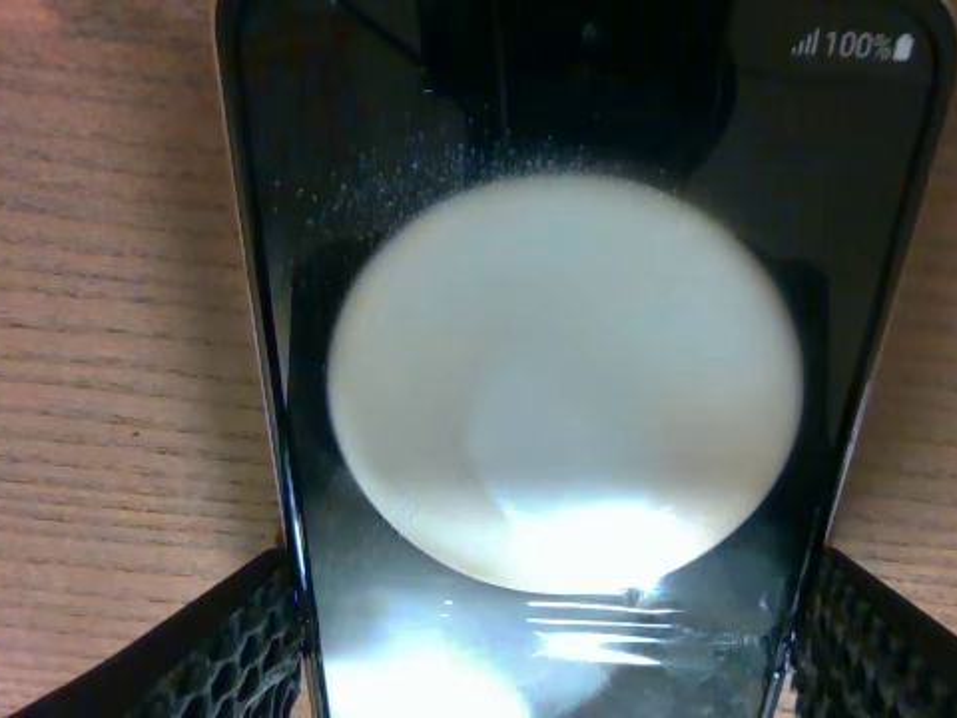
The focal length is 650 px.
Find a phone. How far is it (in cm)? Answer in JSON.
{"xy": [758, 106], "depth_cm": 6.3}
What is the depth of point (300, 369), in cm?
7.5
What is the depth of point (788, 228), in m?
0.068
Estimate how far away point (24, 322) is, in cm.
8.1
